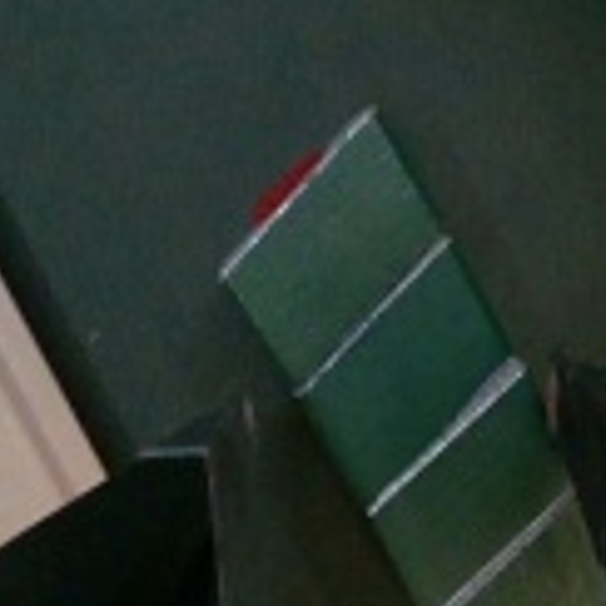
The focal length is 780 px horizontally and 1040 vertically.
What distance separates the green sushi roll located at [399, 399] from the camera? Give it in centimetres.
16.2

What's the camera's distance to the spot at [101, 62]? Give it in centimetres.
17.6

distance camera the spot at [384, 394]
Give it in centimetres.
16.2

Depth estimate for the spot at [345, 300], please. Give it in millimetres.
161

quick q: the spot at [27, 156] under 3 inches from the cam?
no

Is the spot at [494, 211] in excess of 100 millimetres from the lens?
yes

